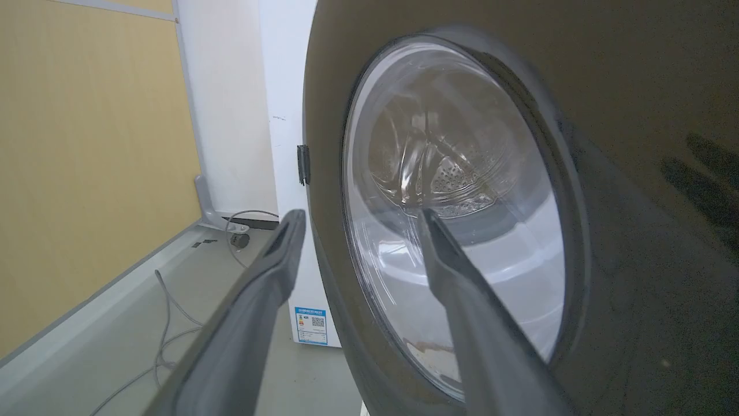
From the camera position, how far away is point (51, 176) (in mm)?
602

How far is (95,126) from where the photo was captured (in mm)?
685

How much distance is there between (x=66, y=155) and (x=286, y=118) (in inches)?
23.93

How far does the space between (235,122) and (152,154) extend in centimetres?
28.1

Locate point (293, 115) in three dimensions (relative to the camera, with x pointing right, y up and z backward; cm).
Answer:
(-11.1, 13.1, -43.4)

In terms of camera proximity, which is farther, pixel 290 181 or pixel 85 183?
pixel 85 183

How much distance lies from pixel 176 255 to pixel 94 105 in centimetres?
55.1

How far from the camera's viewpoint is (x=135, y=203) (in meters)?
0.82

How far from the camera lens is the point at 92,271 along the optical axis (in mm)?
711

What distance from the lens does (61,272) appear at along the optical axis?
638 millimetres

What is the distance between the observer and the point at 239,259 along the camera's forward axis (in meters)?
1.00

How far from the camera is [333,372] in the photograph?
616 mm

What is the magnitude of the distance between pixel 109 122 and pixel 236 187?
18.03 inches

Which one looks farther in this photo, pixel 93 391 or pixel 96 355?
pixel 96 355

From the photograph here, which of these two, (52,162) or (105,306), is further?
(105,306)

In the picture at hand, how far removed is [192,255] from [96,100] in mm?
572

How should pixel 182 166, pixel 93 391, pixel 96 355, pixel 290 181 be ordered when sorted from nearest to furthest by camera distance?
1. pixel 290 181
2. pixel 93 391
3. pixel 96 355
4. pixel 182 166

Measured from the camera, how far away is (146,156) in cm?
83.6

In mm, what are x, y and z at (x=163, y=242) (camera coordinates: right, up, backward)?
(-678, -141, -933)

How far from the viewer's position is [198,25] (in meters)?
0.88

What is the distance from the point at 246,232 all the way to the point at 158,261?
0.960ft

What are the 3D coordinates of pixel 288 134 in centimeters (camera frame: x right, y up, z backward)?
(-12.3, 10.5, -44.6)

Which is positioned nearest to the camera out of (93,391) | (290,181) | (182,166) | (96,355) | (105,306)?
(290,181)
